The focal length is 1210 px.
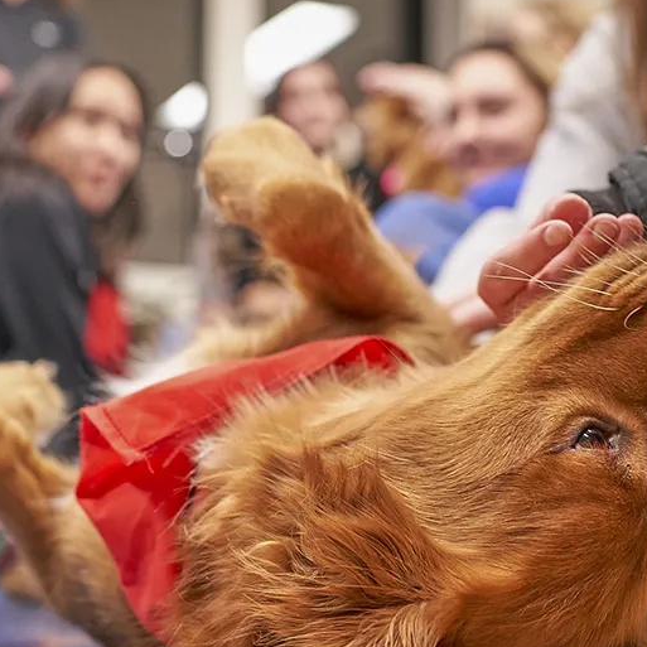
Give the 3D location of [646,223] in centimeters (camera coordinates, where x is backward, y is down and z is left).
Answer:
(-146, -12, -39)

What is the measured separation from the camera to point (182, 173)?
6.87 meters

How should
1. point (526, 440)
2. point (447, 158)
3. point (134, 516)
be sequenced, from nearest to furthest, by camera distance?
point (526, 440) → point (134, 516) → point (447, 158)

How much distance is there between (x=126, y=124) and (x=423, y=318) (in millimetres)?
2533

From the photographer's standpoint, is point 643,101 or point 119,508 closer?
point 119,508

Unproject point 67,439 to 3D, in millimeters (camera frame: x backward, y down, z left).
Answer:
(-2187, 209, 460)

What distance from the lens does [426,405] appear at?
53.2 inches

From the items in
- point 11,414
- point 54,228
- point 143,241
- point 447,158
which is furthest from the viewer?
point 143,241

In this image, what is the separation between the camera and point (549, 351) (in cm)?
128

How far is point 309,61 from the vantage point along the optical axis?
23.0ft

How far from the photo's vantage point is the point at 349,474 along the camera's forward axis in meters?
1.26

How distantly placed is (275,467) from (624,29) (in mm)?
1746

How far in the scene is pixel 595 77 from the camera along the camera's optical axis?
273cm

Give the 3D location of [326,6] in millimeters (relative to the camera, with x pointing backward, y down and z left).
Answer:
(-7329, -1920, -16)

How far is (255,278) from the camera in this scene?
3960 millimetres

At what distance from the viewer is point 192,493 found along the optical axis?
148cm

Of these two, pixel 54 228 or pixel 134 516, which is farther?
pixel 54 228

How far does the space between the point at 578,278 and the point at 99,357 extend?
2.54 m

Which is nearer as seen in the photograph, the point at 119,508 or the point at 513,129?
the point at 119,508

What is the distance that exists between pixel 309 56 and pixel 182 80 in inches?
31.6

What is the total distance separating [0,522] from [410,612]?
967mm

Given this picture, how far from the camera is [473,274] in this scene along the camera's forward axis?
252cm

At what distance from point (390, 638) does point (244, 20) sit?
6.12 metres
